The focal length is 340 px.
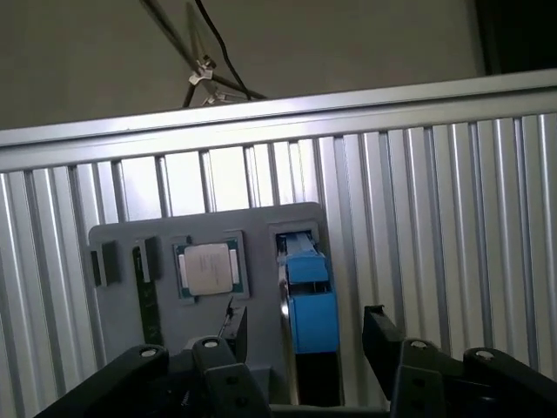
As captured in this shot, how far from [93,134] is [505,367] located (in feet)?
1.065

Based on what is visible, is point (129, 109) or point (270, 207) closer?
point (270, 207)

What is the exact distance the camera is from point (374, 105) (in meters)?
0.300

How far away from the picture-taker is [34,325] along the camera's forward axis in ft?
1.012

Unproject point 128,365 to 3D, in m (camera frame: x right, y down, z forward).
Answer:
(-0.039, 0.039, 0.086)

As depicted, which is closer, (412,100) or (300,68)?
(412,100)

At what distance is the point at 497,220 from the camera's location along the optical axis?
304 mm

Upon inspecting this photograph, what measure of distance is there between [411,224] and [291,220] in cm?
10.9

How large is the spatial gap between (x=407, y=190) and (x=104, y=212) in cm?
27.2

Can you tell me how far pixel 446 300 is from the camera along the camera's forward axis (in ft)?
1.007

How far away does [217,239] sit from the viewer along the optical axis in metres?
0.292

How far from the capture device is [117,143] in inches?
11.79

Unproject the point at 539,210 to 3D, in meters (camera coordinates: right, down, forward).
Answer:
(0.233, -0.001, 0.303)

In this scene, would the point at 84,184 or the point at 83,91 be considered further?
the point at 83,91

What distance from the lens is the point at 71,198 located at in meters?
0.301

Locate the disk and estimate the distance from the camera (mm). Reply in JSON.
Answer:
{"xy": [309, 306], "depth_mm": 146}

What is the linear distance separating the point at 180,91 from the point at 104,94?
0.770ft

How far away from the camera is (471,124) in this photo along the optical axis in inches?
11.93
